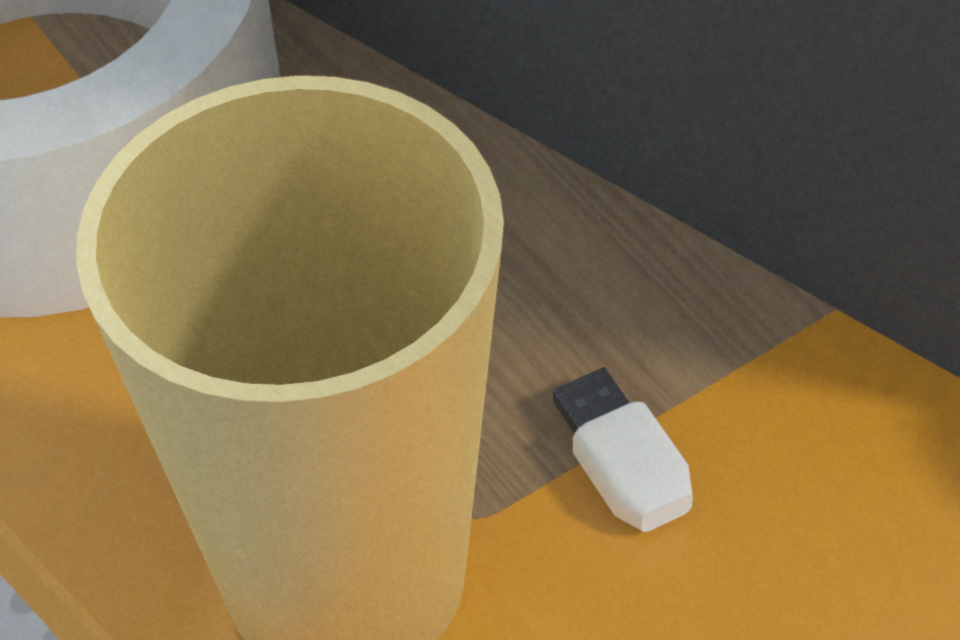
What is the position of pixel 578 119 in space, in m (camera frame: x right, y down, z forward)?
(0.021, -0.043, 0.459)

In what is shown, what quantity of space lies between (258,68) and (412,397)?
0.151 m

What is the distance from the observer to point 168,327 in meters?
0.361

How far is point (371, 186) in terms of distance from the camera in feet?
1.175

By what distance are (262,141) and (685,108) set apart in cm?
11.2

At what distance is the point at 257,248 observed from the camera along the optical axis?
36.9cm

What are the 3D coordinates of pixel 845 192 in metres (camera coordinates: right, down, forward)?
(0.072, -0.025, 0.416)

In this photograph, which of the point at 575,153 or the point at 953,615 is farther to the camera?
the point at 575,153

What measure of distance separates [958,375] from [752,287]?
1.83 inches

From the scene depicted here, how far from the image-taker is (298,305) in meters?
0.381

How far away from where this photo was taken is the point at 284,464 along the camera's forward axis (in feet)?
1.059

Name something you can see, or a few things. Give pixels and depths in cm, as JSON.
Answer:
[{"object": "plug", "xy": [624, 452], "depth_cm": 41.0}]

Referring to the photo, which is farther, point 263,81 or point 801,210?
point 801,210

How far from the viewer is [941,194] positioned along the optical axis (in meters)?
0.398

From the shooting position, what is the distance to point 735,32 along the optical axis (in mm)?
407

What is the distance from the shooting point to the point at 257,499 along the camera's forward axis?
0.334 metres

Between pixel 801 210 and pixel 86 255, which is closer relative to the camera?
pixel 86 255

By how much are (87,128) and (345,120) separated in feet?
0.283
